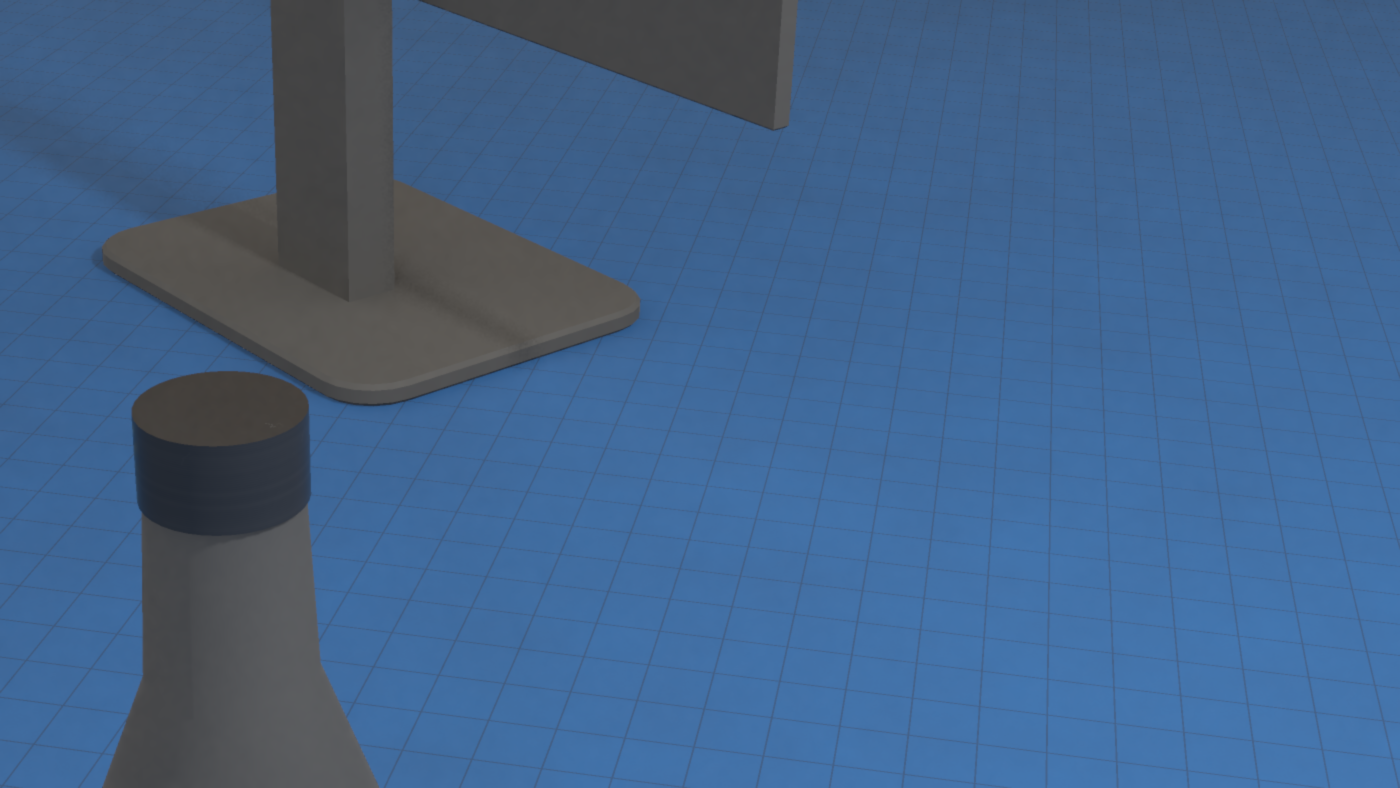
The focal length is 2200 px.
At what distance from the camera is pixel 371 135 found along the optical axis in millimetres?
959

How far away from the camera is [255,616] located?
382 mm

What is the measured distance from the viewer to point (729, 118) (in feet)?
4.204

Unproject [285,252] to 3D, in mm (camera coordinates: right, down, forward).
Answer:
(-190, -65, 1010)

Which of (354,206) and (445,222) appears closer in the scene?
(354,206)

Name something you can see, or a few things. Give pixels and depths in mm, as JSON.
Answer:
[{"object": "monitor", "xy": [445, 256], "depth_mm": 1038}]

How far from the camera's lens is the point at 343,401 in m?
0.910

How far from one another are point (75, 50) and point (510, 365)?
1.721ft

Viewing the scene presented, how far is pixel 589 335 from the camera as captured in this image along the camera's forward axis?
3.209 ft

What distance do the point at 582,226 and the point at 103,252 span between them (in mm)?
235

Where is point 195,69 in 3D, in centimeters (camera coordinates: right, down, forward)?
(-30.1, -19.4, 131.3)

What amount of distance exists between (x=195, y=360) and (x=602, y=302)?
18.2 centimetres

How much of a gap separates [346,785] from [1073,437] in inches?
22.13

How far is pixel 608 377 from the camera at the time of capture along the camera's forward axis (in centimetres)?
94.9

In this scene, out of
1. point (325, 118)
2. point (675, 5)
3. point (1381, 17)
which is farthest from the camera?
point (1381, 17)

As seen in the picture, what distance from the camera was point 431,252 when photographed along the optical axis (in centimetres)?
104.2

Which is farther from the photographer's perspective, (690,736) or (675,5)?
(675,5)

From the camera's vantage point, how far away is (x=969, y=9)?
1.529 m
